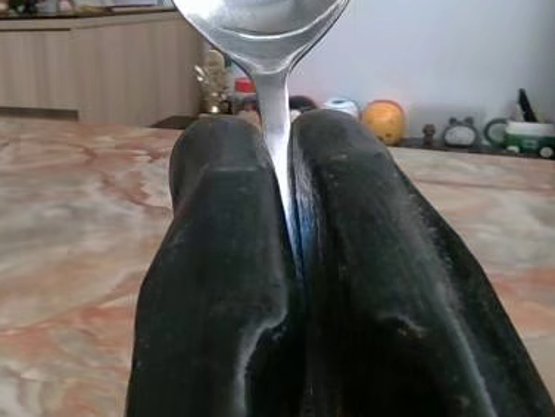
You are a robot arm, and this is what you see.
Operator: Is point <206, 13> in front of point <0, 173>, as seen from the camera?
[A] No
[B] Yes
Robot: [B]
Operator: How much distance separates the camera from point <33, 158>?
[A] 0.43 m
[B] 0.76 m
Robot: [B]
Operator: Which is nearer in depth, point <283, 145> or point <538, 237>?
[A] point <538, 237>
[B] point <283, 145>
Robot: [B]
Operator: nearer the camera? point <118, 67> or point <223, 106>
[A] point <118, 67>
[B] point <223, 106>
Robot: [A]
